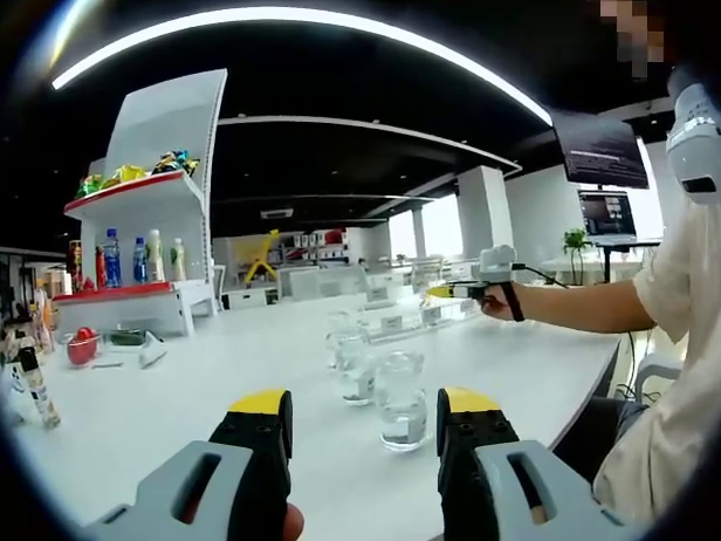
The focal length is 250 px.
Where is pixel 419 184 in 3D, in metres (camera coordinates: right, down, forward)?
(1.347, -1.967, 5.322)

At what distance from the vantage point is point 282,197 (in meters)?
4.953

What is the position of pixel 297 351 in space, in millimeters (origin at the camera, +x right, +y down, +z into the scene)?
(-130, 168, 484)

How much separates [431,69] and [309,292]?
2.628 meters

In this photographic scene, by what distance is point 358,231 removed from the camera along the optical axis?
6.010 m

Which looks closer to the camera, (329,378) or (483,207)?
(329,378)

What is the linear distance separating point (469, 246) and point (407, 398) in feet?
16.370

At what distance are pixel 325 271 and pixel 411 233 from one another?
15.979ft

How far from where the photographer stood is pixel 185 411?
0.756 feet

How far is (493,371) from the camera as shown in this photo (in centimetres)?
30.0

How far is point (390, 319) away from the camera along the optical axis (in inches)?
20.16

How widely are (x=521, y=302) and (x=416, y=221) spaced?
18.835 ft

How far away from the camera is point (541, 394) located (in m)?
0.208

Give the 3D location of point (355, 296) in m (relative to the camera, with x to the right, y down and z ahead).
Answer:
(-0.026, 0.131, 1.234)

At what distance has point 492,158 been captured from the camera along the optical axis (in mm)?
3964

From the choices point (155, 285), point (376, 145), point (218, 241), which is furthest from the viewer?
point (218, 241)

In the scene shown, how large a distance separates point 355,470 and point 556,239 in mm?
5629

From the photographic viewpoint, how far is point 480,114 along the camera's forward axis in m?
2.726

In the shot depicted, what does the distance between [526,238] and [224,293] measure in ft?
18.943

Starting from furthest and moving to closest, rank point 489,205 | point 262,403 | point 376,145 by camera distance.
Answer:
point 489,205, point 376,145, point 262,403

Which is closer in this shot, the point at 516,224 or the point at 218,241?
the point at 516,224

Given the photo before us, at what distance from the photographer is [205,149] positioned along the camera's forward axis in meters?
0.887
